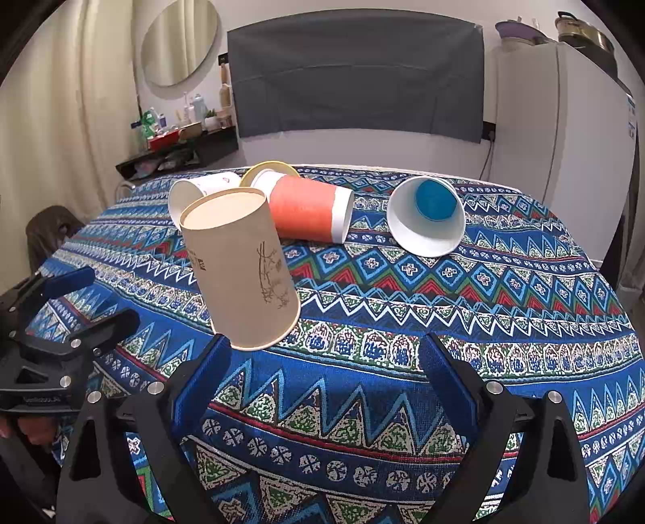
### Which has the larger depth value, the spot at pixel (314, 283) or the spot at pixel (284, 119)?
spot at pixel (284, 119)

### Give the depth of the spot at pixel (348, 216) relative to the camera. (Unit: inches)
8.9

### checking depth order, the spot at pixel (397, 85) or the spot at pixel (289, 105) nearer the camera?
spot at pixel (397, 85)

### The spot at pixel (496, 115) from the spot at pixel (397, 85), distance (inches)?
18.8

